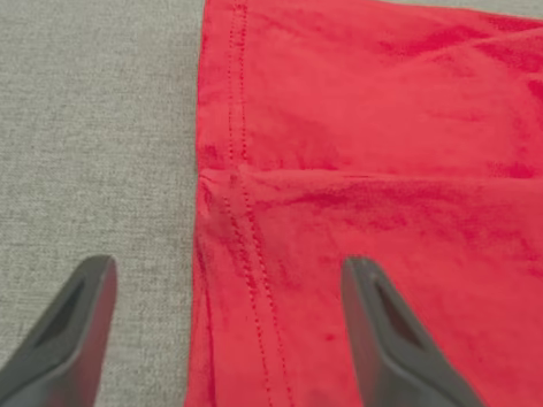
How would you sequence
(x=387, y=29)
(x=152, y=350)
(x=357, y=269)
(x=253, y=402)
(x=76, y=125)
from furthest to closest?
(x=387, y=29), (x=76, y=125), (x=152, y=350), (x=253, y=402), (x=357, y=269)

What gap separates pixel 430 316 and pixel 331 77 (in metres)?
0.110

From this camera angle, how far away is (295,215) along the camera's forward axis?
163 mm

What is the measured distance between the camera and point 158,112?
220 mm

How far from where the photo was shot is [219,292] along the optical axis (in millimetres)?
149

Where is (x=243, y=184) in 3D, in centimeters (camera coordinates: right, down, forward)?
(-0.8, -0.6, 16.8)

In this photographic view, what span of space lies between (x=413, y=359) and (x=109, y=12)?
0.835 ft

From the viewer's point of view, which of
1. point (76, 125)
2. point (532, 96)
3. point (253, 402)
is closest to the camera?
point (253, 402)

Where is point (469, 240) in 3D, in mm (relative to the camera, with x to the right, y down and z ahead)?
(55, 11, 162)

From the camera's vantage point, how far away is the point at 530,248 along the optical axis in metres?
0.161

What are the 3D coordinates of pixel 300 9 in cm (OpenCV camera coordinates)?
(1.2, -8.1, 24.1)

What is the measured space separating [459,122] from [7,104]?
174 mm

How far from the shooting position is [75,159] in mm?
196

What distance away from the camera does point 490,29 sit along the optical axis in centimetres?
26.0

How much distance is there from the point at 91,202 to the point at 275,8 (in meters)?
0.115

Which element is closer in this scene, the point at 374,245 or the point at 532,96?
the point at 374,245

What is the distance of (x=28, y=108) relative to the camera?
0.216 meters

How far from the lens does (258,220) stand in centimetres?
16.1

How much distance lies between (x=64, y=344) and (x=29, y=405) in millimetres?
11

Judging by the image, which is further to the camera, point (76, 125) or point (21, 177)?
point (76, 125)

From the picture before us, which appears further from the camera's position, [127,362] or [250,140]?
[250,140]

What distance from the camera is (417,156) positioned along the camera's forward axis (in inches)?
7.78

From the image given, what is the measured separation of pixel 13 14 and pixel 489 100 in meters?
0.225
